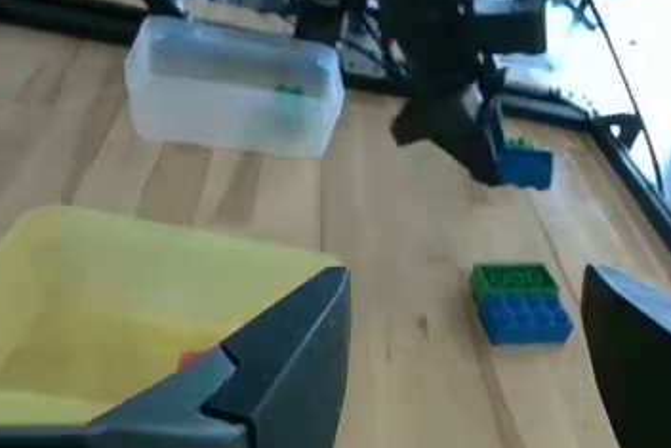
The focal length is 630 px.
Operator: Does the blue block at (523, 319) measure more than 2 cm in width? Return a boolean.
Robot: true
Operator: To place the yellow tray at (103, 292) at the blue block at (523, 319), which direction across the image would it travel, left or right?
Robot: right
